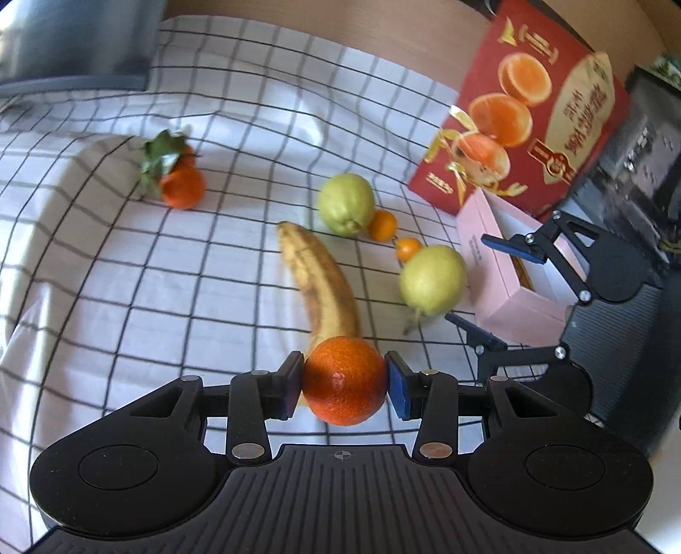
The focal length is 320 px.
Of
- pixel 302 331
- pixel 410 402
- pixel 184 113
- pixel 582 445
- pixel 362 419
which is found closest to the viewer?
pixel 582 445

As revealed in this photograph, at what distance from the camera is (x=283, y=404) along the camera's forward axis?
0.312 ft

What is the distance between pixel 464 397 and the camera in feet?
0.291

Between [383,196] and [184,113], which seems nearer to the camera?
[184,113]

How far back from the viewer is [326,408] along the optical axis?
12.6cm

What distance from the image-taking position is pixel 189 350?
191 mm

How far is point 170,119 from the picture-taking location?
1.023 ft

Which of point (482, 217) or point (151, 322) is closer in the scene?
point (151, 322)

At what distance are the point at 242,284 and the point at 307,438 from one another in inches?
4.96

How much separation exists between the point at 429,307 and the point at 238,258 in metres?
0.166

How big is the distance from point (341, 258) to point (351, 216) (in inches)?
1.59

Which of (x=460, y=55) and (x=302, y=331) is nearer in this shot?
(x=302, y=331)

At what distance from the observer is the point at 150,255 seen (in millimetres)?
226

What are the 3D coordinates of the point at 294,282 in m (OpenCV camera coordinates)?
(-0.039, 0.000, 0.264)

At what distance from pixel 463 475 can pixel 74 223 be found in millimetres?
300

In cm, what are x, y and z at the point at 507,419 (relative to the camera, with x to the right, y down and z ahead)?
(4.2, 3.5, 6.8)

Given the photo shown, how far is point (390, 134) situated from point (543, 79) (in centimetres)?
24.3

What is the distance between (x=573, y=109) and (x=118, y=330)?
1.847ft

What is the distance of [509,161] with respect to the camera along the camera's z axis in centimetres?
37.5

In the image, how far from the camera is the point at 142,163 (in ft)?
0.891

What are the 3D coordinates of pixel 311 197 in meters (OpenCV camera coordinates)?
(-0.034, -0.097, 0.355)

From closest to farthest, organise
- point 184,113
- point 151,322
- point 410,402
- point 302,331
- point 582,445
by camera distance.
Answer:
point 582,445 < point 410,402 < point 151,322 < point 302,331 < point 184,113

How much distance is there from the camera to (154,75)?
0.953 ft
